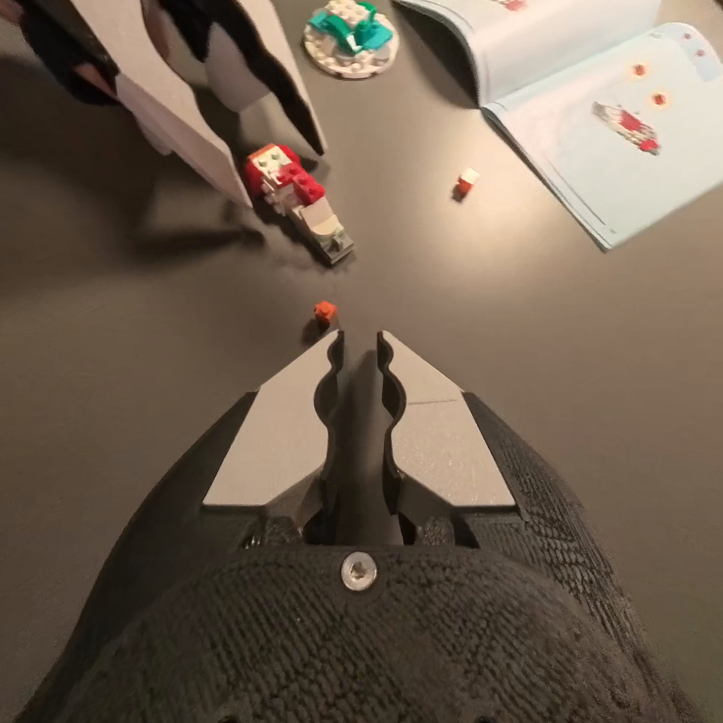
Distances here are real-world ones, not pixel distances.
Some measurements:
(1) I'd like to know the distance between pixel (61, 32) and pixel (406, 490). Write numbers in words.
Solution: One hundred ninety-eight millimetres
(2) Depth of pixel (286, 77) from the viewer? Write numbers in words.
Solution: One hundred fifty-five millimetres
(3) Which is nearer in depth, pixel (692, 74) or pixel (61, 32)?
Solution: Pixel (61, 32)
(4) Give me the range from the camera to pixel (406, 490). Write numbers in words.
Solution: Seventy millimetres
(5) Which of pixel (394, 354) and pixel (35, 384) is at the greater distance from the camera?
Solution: Pixel (35, 384)
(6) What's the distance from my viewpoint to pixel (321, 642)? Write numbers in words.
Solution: Forty-three millimetres
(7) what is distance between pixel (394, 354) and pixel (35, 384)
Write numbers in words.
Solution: One hundred sixty-nine millimetres
